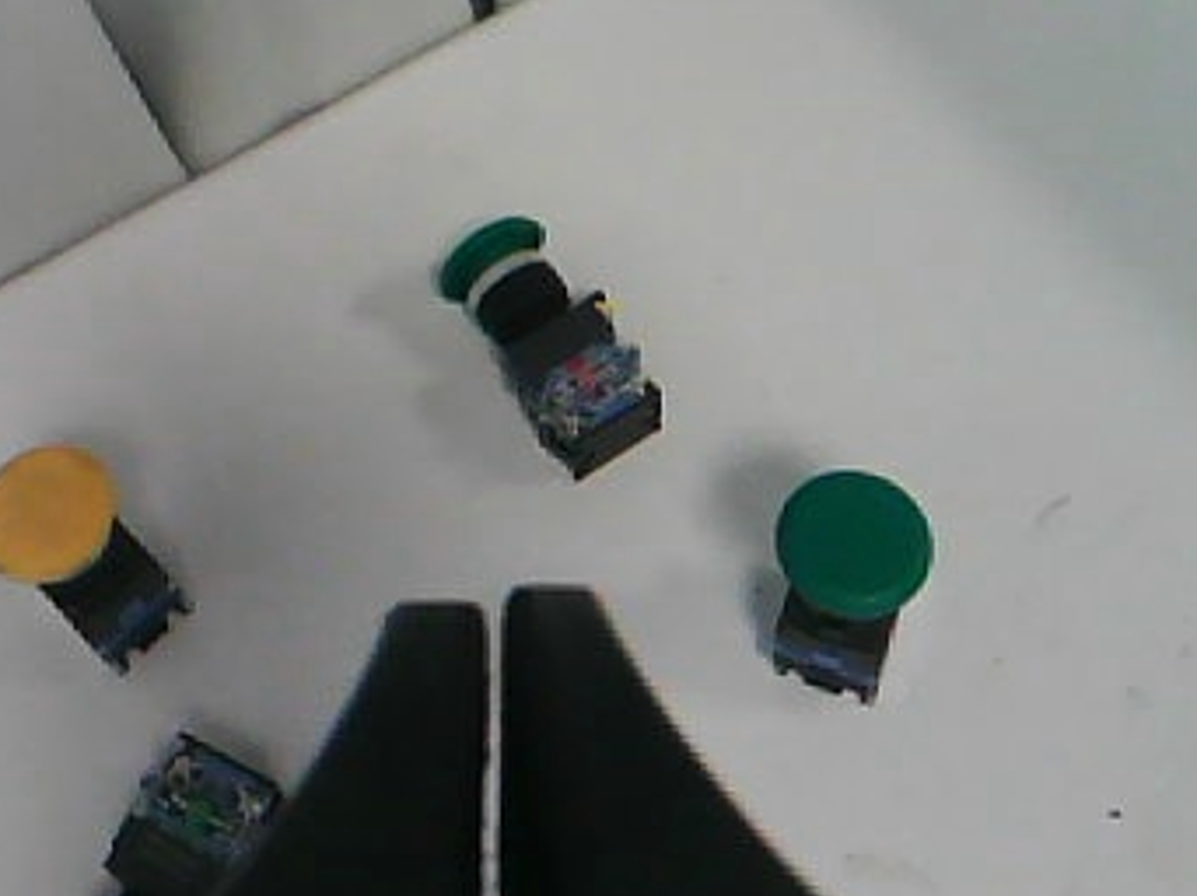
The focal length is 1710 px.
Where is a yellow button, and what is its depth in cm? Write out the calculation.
Location: (43, 512)
Edges: (43, 449), (43, 582)
Size in the image = 582 - 449 = 133 px
Real size ≈ 3.5 cm
Distance = focal length · real size / size in the image = 1710 · 3.5 / 133 = 45.0 cm
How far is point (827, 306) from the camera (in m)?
0.544
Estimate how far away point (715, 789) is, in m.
0.091
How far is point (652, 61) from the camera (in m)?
0.599
